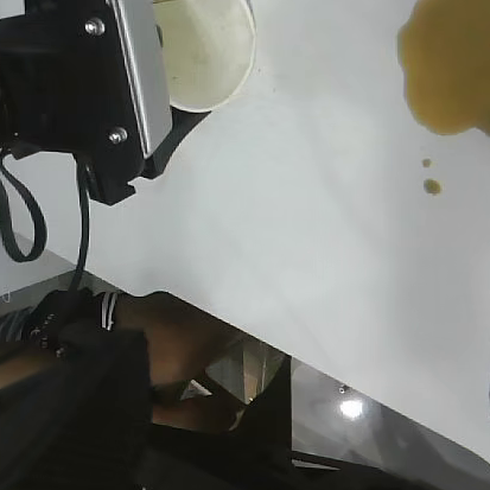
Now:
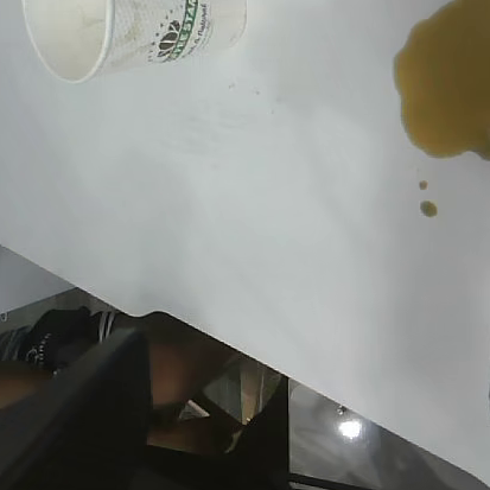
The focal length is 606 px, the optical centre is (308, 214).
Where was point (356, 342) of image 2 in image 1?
[359, 321]
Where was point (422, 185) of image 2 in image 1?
[426, 163]
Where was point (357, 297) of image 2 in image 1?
[360, 276]
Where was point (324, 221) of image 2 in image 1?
[326, 200]
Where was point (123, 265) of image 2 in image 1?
[125, 245]
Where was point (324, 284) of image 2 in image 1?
[326, 263]
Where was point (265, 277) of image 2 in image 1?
[267, 256]
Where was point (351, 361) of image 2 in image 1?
[354, 340]
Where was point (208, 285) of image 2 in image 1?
[210, 265]
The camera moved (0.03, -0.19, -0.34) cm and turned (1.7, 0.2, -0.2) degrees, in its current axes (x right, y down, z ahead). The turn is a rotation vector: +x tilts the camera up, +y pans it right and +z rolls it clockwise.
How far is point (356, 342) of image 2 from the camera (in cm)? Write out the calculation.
In image 1: (359, 321)
Lens distortion: small
Corrected for the turn = (359, 321) rotated by (-1.7, -0.2, 0.2) degrees = (357, 340)
Parallax in y = 340 − 342 = -2 px, too small to triangulate
Estimated depth ≈ 40.7 cm
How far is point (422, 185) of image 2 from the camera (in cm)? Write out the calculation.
In image 1: (426, 163)
Lens distortion: small
Corrected for the turn = (426, 163) rotated by (-1.7, -0.2, 0.2) degrees = (424, 182)
Parallax in y = 182 − 185 = -3 px, too small to triangulate
Estimated depth ≈ 35.3 cm
